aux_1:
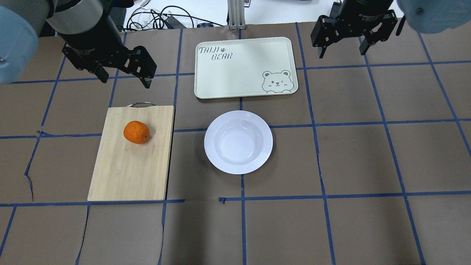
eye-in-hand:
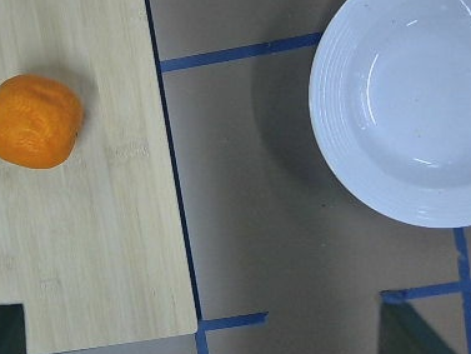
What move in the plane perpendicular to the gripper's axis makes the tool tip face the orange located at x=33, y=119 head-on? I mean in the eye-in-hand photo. 10.4cm to the left and 2.0cm up, roughly.
